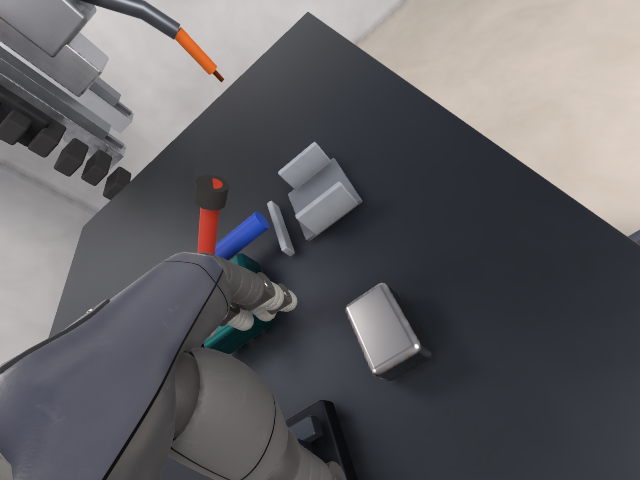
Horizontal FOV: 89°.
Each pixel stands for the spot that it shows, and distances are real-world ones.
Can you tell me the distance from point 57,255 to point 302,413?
247.0 centimetres

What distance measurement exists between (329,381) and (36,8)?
160.1 cm

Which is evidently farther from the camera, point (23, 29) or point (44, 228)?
point (44, 228)

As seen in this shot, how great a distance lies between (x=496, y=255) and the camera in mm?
357

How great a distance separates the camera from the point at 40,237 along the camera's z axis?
2127 millimetres

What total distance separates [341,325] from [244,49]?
91.40 inches

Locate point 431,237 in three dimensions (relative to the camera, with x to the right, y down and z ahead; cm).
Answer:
(14.1, -0.3, 41.2)

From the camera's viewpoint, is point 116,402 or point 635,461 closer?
point 116,402

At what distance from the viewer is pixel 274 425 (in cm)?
10.1

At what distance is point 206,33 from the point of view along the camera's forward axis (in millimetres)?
2076

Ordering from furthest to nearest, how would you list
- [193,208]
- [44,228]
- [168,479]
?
[44,228]
[193,208]
[168,479]

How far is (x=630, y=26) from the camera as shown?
1252 mm

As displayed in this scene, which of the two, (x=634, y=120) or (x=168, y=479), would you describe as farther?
(x=634, y=120)

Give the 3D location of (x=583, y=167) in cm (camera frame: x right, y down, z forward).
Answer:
(89.3, -24.6, 110.4)

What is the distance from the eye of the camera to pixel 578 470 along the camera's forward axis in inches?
9.78

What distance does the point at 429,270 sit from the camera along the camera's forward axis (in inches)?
15.46

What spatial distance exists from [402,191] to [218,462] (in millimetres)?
433

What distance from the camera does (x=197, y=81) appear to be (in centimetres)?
224.4

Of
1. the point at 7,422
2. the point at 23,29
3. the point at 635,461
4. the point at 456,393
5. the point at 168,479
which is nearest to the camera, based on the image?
the point at 7,422

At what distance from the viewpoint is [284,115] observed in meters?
0.791

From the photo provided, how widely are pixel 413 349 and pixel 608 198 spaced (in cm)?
109.9

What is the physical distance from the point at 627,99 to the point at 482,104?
0.494 metres

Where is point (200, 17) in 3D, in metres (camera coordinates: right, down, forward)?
(-0.738, -1.374, 2.012)
